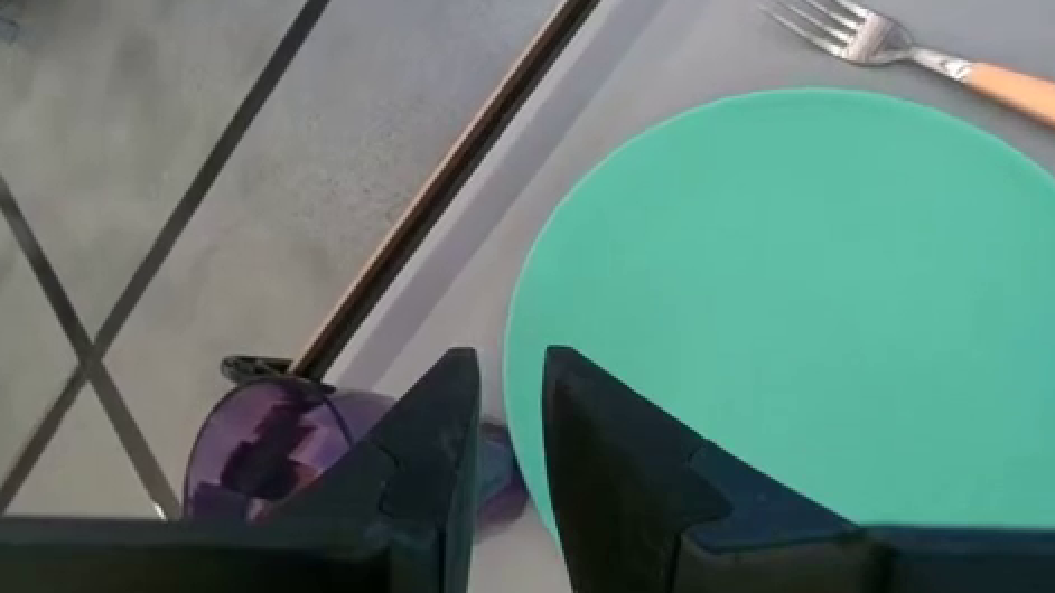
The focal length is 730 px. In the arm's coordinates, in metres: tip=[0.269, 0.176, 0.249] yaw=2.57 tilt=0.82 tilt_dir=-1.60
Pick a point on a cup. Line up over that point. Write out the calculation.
Cup: pixel (274, 453)
Going straight down, the gripper lands at: (745, 462)
Gap right in the picture ≈ -0.159 m
Gap up in the picture ≈ 0.003 m
Picture right, in the arm's axes = (cos(yaw), sin(yaw)) = (cos(2.57), sin(2.57)) = (-0.841, 0.541)
Picture up, in the arm's axes = (-sin(yaw), cos(yaw)) = (-0.541, -0.841)
Move = gap right * picture right + gap up * picture up = -0.159 * (-0.841, 0.541) + 0.003 * (-0.541, -0.841) = (0.132, -0.089) m
New position = tip + move = (0.269, 0.176) + (0.132, -0.089) = (0.401, 0.087) m
Distance to move = sqrt(0.132^2 + (-0.089)^2) = 0.159 m
Lined up before the move (within 0.02 m)? 0.159 >= 0.02, so no
